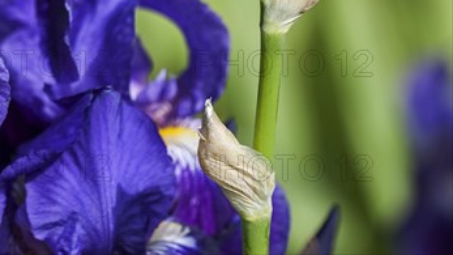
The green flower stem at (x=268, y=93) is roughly 0.3 in across.
